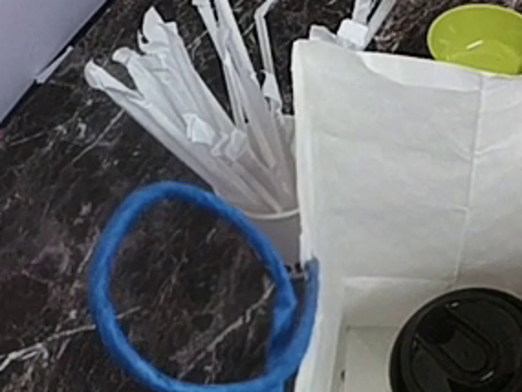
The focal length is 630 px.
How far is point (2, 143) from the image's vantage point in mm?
654

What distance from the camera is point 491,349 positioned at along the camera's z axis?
0.296 metres

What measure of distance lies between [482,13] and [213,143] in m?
0.350

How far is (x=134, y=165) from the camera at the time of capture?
59.7 cm

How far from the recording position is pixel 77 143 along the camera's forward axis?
2.065 feet

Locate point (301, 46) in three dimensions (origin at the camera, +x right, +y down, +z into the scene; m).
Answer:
(0.015, -0.058, 0.238)

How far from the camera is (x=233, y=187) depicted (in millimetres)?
396

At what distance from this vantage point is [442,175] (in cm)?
27.7

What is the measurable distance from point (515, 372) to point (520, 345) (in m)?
0.015

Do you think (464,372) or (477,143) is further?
(464,372)

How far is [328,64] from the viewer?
0.239 meters

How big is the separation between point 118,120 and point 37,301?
8.25 inches

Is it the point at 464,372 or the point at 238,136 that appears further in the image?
the point at 238,136

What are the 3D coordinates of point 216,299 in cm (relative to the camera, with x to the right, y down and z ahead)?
(-3.5, 8.3, 49.8)

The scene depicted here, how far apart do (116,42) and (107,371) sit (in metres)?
0.401

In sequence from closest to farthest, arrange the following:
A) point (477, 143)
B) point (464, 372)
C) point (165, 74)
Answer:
1. point (477, 143)
2. point (464, 372)
3. point (165, 74)

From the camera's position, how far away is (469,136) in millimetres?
252

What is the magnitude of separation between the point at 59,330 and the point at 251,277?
170 millimetres

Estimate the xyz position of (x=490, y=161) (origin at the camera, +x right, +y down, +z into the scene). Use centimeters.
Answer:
(10.1, -1.6, 26.4)

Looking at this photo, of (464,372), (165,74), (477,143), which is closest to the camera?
(477,143)

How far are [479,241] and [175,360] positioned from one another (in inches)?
10.24

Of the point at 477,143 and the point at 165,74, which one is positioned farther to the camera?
the point at 165,74

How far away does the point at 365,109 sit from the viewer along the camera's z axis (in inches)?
9.91
